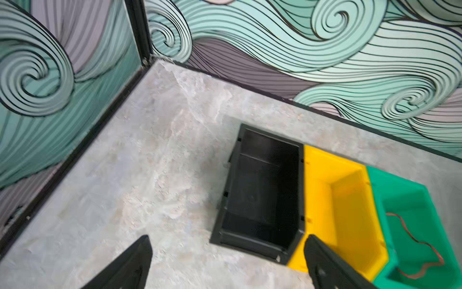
**Question:** Would a small pan to the left move the yellow bin at [340, 213] closer to the edge of the picture?
**Answer:** yes

**Question:** After a top-bottom mirror of this image, would the part of the yellow bin at [340, 213] sit in the left or right half?
**Answer:** right

